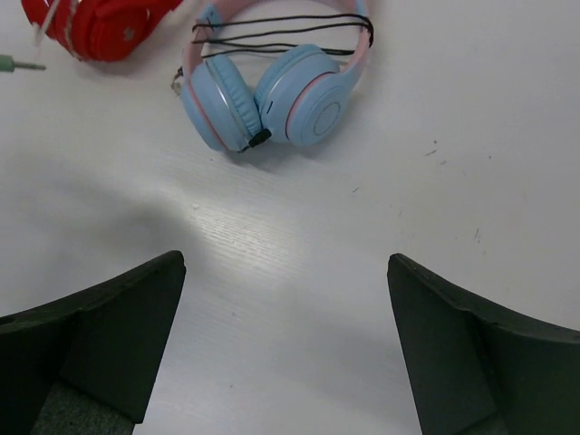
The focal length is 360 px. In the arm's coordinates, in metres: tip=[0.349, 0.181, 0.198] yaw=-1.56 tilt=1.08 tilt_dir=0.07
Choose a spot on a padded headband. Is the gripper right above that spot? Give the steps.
Padded headband: at (218, 15)
Where the gripper would land: (311, 276)
Gap right in the image: about -0.092 m
Gap up in the image: about 0.259 m
Image right, in the arm's axes = (cos(yaw), sin(yaw)) = (cos(-1.56), sin(-1.56)) = (0.011, -1.000)
Image up, in the arm's axes = (-sin(yaw), cos(yaw)) = (1.000, 0.011)
Move = gap right * image right + gap up * image up = -0.092 * (0.011, -1.000) + 0.259 * (1.000, 0.011) = (0.258, 0.095) m
Target = tip + move = (0.349, 0.181) + (0.258, 0.095) = (0.607, 0.276) m
Length of the move = sqrt(0.258^2 + 0.095^2) = 0.275 m
Lined up (within 0.02 m)? 0.275 >= 0.02, so no
